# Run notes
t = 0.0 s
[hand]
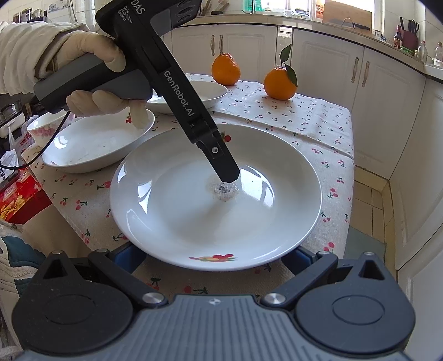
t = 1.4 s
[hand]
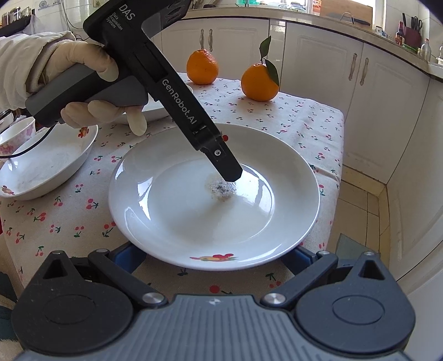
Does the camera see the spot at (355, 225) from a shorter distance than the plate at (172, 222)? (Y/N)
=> N
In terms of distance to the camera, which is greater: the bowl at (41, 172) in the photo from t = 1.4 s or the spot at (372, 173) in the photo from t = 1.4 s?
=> The spot at (372, 173) in the photo from t = 1.4 s
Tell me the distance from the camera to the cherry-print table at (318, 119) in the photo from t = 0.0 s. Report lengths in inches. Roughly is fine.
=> 14in
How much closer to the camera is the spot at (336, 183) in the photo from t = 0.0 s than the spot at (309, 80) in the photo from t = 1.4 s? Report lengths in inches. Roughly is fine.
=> 24in
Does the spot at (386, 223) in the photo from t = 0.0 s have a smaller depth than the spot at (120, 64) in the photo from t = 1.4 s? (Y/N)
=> N
